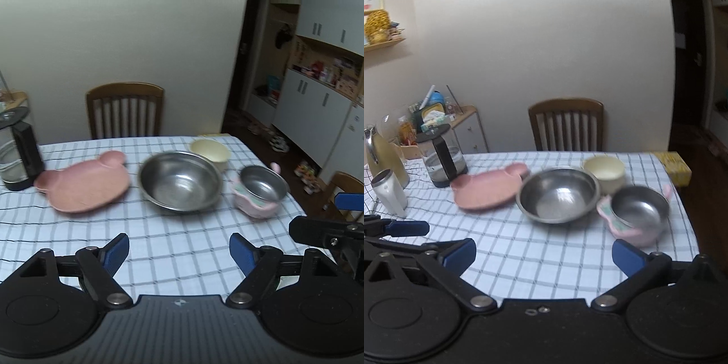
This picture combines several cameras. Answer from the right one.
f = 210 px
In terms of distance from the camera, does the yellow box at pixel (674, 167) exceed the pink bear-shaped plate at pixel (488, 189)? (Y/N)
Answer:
Y
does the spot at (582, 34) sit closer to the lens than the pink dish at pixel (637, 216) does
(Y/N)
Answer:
N
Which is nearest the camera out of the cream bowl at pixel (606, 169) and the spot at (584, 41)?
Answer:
the cream bowl at pixel (606, 169)
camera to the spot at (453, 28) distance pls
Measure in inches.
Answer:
approximately 39.3 in
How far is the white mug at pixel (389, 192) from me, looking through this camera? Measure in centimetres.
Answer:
approximately 49.7 cm
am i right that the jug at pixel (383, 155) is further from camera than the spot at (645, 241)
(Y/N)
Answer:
Y
